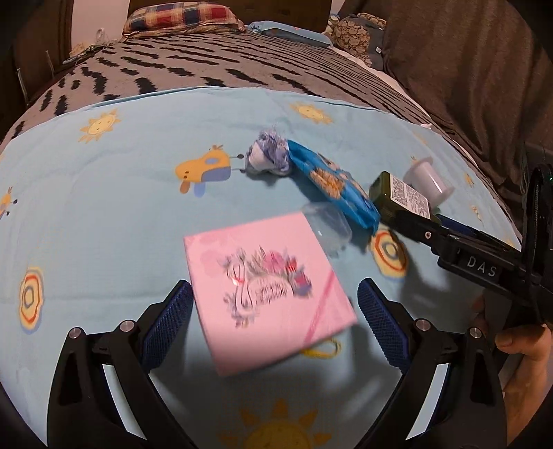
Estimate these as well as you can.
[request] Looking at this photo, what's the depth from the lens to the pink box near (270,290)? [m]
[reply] 0.097 m.
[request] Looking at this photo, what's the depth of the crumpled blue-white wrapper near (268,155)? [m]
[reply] 0.157 m.
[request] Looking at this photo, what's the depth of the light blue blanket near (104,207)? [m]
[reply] 0.122 m.
